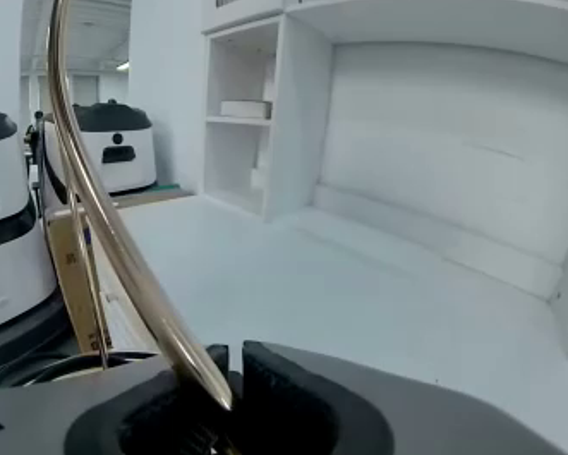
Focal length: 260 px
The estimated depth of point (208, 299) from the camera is 37.4 cm.
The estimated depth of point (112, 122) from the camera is 98.9 cm.
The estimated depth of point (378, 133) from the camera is 68.6 cm.
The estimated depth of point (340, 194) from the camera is 78.0 cm.
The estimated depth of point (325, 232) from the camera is 66.2 cm.
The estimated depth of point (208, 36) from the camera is 62.9 cm.
